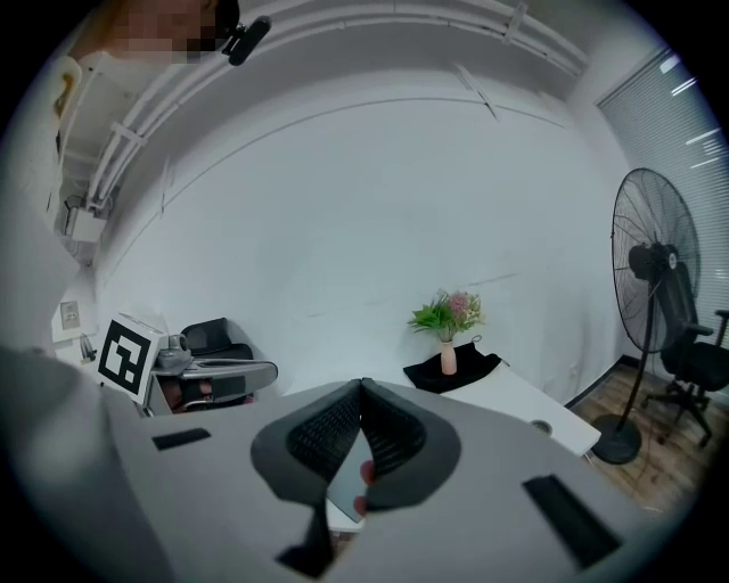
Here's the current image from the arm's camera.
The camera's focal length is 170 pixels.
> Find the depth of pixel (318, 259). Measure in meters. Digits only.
0.709
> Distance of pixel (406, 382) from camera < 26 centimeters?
No.
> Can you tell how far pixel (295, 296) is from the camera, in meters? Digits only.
0.723
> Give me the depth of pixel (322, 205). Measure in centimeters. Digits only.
69.7
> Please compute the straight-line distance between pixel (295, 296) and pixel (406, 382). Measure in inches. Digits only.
22.6
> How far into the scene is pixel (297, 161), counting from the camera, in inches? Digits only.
27.3
